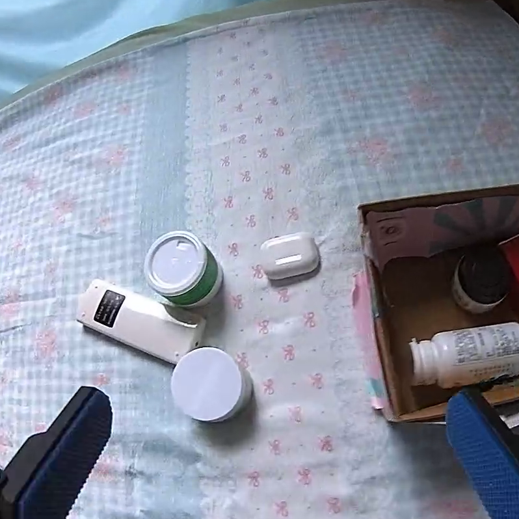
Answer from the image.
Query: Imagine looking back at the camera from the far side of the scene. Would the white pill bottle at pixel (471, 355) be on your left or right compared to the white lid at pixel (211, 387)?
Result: left
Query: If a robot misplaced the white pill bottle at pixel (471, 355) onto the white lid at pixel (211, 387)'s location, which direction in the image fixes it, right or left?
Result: right
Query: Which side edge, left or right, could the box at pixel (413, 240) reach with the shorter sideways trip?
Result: right
